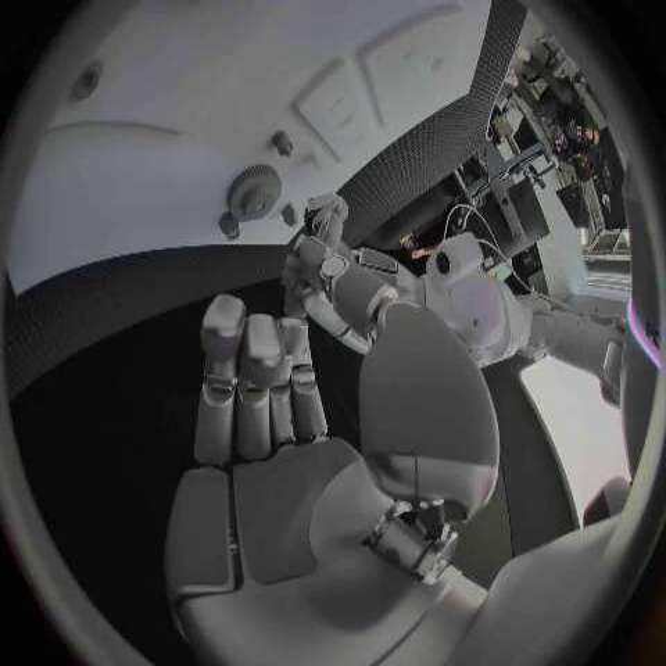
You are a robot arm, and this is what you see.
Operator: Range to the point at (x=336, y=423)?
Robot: 90cm or so.
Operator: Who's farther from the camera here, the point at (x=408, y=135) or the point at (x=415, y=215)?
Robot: The point at (x=415, y=215) is the farther one.
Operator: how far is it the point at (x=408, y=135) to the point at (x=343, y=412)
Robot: It comes to 95cm.
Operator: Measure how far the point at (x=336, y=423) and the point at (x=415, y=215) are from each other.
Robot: Around 112cm.
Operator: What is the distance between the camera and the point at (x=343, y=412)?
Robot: Close to 96cm.
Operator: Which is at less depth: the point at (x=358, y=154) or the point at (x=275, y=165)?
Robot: Pretty sure it's the point at (x=275, y=165).
